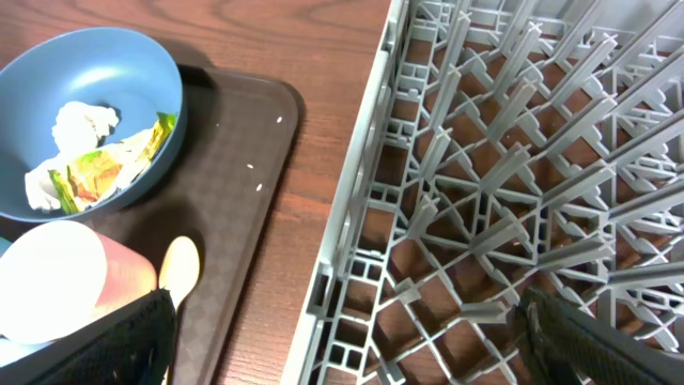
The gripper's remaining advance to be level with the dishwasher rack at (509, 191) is 19.7 cm.
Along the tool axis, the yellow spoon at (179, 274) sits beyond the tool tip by 16.6 cm.
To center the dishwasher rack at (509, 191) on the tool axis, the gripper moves 14.4 cm to the right and 5.2 cm down.
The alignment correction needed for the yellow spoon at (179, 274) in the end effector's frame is 13.7 cm to the left and 11.6 cm down.
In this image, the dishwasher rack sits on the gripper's right.
